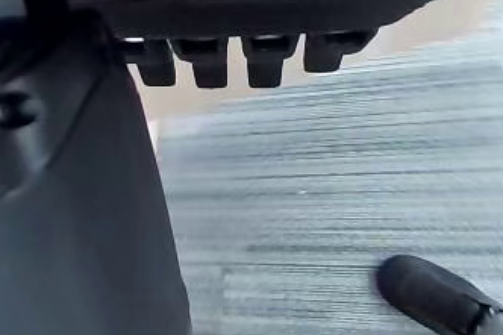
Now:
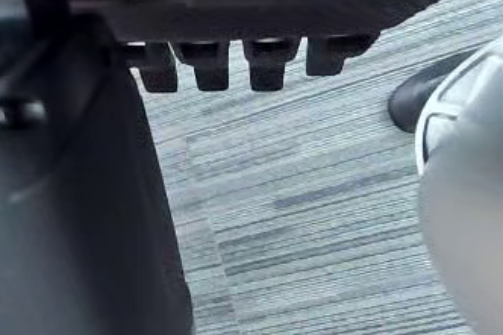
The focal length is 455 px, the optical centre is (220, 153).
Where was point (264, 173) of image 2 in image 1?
[290, 329]
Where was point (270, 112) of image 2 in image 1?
[312, 269]
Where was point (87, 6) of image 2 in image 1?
on the gripper
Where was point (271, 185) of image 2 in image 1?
out of view
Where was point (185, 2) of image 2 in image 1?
on the gripper
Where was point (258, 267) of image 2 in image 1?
out of view
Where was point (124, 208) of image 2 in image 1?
on the gripper
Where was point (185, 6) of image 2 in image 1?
on the gripper
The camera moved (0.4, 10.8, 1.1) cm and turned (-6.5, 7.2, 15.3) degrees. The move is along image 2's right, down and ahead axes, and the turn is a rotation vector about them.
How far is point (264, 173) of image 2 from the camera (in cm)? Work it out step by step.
Same point in image 1: (290, 329)
Lens distortion: small
Corrected for the turn = (290, 329) rotated by (6.5, -7.2, -15.3) degrees = (266, 254)
Parallax in y = 254 − 173 = 81 px
Pixels from centre = 254 − 153 = 101 px
Depth = (focal length × move down − pixels from centre × move ahead) / parallax = (455 × 10.8 − 101 × 1.1) / 81 = (4914 − 111.1) / 81 = 4802.9 / 81 = 59.3 cm
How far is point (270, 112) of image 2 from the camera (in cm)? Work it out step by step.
Same point in image 1: (312, 269)
Lens distortion: small
Corrected for the turn = (312, 269) rotated by (6.5, -7.2, -15.3) degrees = (272, 194)
Parallax in y = 194 − 112 = 82 px
Pixels from centre = 194 − 153 = 41 px
Depth = (focal length × move down − pixels from centre × move ahead) / parallax = (455 × 10.8 − 41 × 1.1) / 82 = (4914 − 45.1) / 82 = 4868.9 / 82 = 59.4 cm
